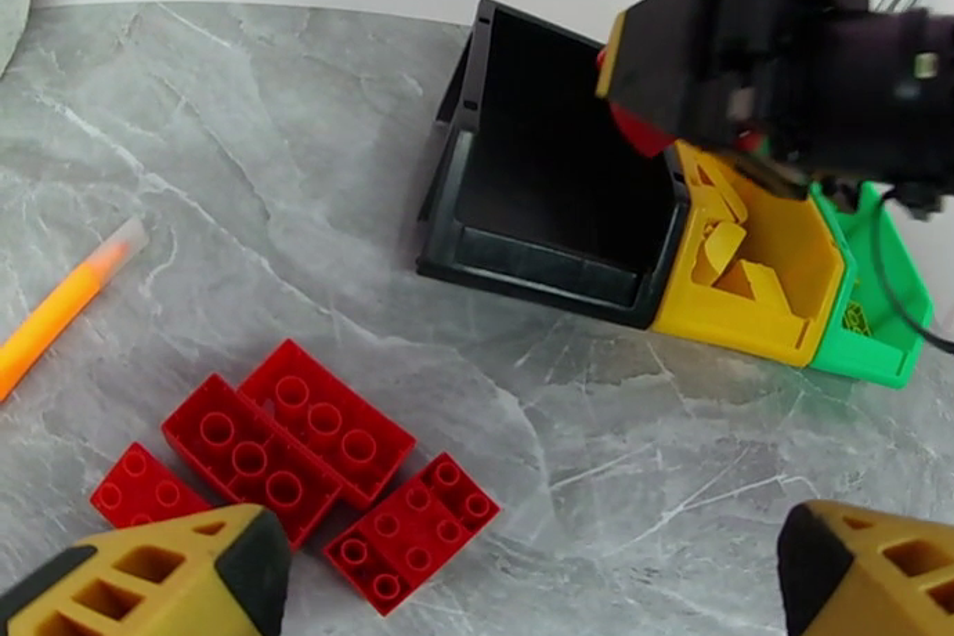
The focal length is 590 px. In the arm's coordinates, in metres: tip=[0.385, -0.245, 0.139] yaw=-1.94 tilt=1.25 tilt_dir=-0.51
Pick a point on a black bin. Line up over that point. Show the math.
Black bin: pixel (544, 208)
Where the gripper would land: (404, 608)
Gap right in the picture ≈ 0.059 m
Gap up in the picture ≈ 0.234 m
Picture right, in the arm's axes = (cos(yaw), sin(yaw)) = (cos(-1.94), sin(-1.94)) = (-0.361, -0.933)
Picture up, in the arm's axes = (-sin(yaw), cos(yaw)) = (0.933, -0.361)
Move = gap right × picture right + gap up × picture up = 0.059 × (-0.361, -0.933) + 0.234 × (0.933, -0.361) = (0.197, -0.140) m
Target = tip + move = (0.385, -0.245) + (0.197, -0.140) = (0.582, -0.385) m
Length of the move = √(0.197² + (-0.140)²) = 0.242 m
Lined up already (within 0.02 m)? 0.242 ≥ 0.02, so no
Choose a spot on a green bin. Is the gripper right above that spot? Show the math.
Green bin: pixel (870, 344)
Where the gripper would land: (404, 608)
Gap right in the picture ≈ 0.283 m
Gap up in the picture ≈ 0.163 m
Picture right, in the arm's axes = (cos(yaw), sin(yaw)) = (cos(-1.94), sin(-1.94)) = (-0.361, -0.933)
Picture up, in the arm's axes = (-sin(yaw), cos(yaw)) = (0.933, -0.361)
Move = gap right × picture right + gap up × picture up = 0.283 × (-0.361, -0.933) + 0.163 × (0.933, -0.361) = (0.050, -0.323) m
Target = tip + move = (0.385, -0.245) + (0.050, -0.323) = (0.435, -0.568) m
Length of the move = √(0.050² + (-0.323)²) = 0.327 m
Lined up (within 0.02 m)? 0.327 ≥ 0.02, so no
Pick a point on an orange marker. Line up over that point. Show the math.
Orange marker: pixel (55, 313)
Where the gripper would land: (404, 608)
Gap right in the picture ≈ -0.165 m
Gap up in the picture ≈ 0.074 m
Picture right, in the arm's axes = (cos(yaw), sin(yaw)) = (cos(-1.94), sin(-1.94)) = (-0.361, -0.933)
Picture up, in the arm's axes = (-sin(yaw), cos(yaw)) = (0.933, -0.361)
Move = gap right × picture right + gap up × picture up = -0.165 × (-0.361, -0.933) + 0.074 × (0.933, -0.361) = (0.129, 0.127) m
Target = tip + move = (0.385, -0.245) + (0.129, 0.127) = (0.514, -0.118) m
Length of the move = √(0.129² + 0.127²) = 0.181 m
Lined up already (within 0.02 m)? 0.181 ≥ 0.02, so no
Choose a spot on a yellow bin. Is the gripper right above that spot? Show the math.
Yellow bin: pixel (758, 268)
Where the gripper would land: (404, 608)
Gap right in the picture ≈ 0.194 m
Gap up in the picture ≈ 0.208 m
Picture right, in the arm's axes = (cos(yaw), sin(yaw)) = (cos(-1.94), sin(-1.94)) = (-0.361, -0.933)
Picture up, in the arm's axes = (-sin(yaw), cos(yaw)) = (0.933, -0.361)
Move = gap right × picture right + gap up × picture up = 0.194 × (-0.361, -0.933) + 0.208 × (0.933, -0.361) = (0.124, -0.256) m
Target = tip + move = (0.385, -0.245) + (0.124, -0.256) = (0.509, -0.501) m
Length of the move = √(0.124² + (-0.256)²) = 0.284 m
Lined up (within 0.02 m)? 0.284 ≥ 0.02, so no
